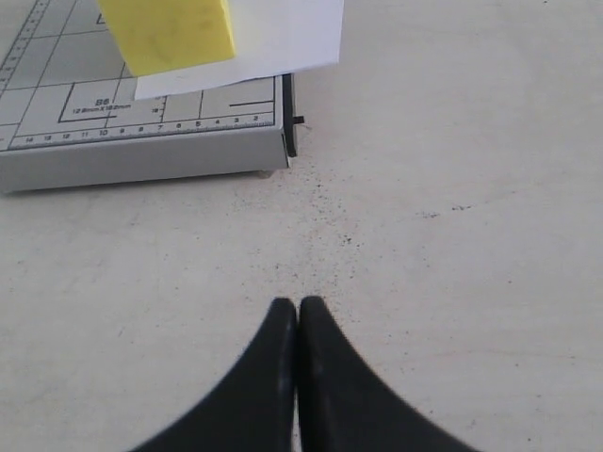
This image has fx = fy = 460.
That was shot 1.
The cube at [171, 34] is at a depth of 249 millimeters.
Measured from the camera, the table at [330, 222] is 240 millimeters away.
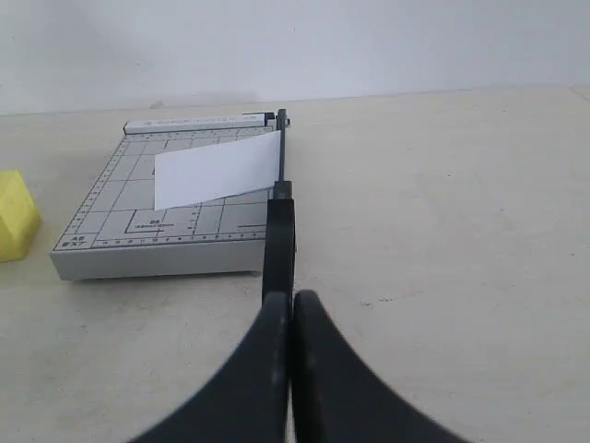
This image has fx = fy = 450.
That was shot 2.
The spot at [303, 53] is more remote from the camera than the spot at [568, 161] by 143 millimeters.
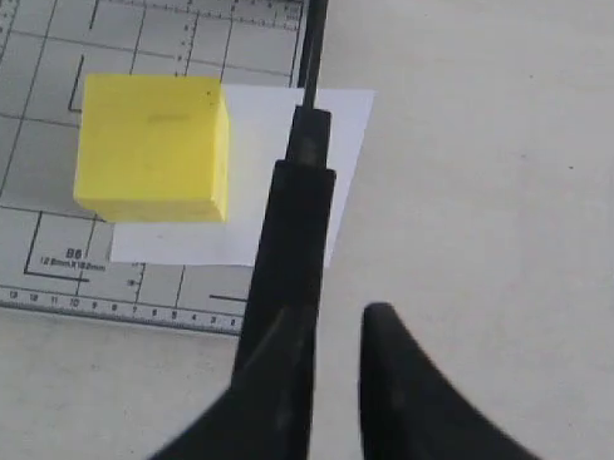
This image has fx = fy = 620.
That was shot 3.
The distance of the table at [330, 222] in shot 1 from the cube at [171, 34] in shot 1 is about 131 millimeters.
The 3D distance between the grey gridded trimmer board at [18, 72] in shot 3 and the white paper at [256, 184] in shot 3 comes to 147 millimeters.
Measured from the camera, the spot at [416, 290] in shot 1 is 213 millimeters away.
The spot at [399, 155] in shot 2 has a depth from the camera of 519 millimeters.
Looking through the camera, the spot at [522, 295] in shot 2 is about 343 millimeters away.
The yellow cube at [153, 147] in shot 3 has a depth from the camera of 280 millimeters.
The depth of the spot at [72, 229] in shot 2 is 385 millimeters.
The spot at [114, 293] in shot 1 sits 231 millimeters from the camera.
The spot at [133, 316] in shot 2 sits 354 millimeters from the camera.
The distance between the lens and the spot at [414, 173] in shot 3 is 383 millimeters.
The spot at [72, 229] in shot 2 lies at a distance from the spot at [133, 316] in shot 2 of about 96 millimeters.
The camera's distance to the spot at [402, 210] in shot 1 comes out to 239 millimeters.
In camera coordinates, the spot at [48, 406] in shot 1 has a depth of 203 millimeters.
